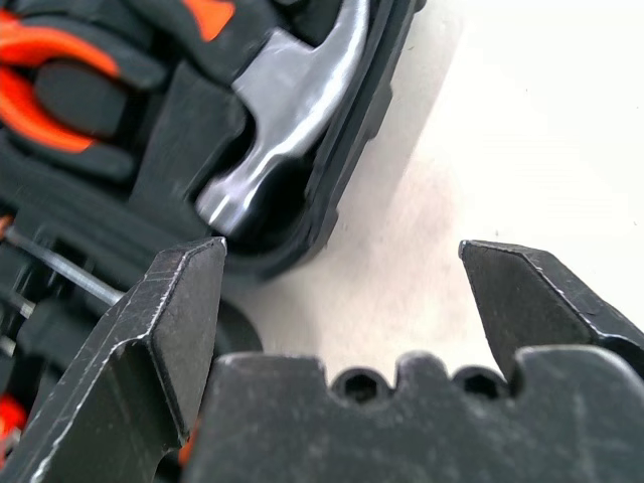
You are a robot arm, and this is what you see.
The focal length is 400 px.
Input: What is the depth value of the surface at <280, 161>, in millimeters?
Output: 127 mm.
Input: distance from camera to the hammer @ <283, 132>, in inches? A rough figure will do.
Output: It's 5 in away.
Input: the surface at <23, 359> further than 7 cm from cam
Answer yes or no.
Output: yes
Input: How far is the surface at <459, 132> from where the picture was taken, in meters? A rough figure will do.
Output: The camera is 0.14 m from the surface at <459, 132>.
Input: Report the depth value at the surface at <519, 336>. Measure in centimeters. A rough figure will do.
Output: Its depth is about 8 cm.
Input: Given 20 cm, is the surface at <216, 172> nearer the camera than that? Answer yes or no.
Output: yes
